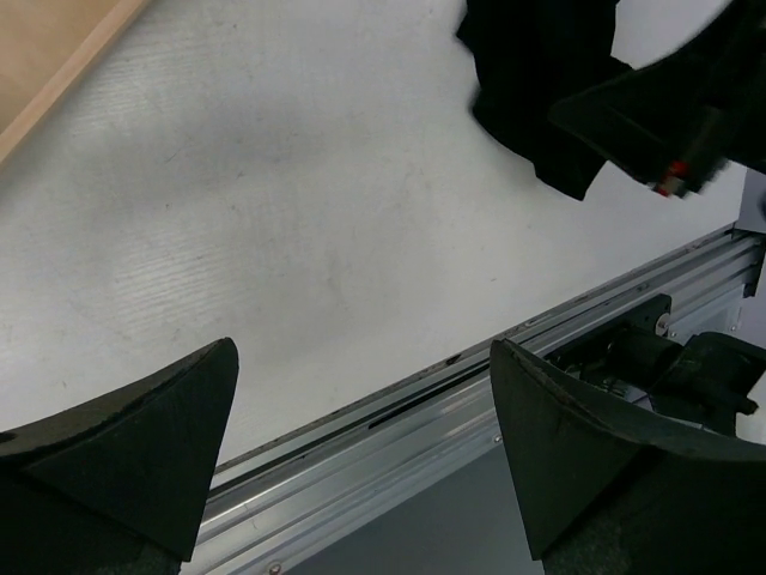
Projected onto the approach axis, the distance from the fingertips to the black fabric seen at 541,50 comes to 11.0 inches.
Relative to the end effector, the black fabric seen at 541,50 falls on the right.
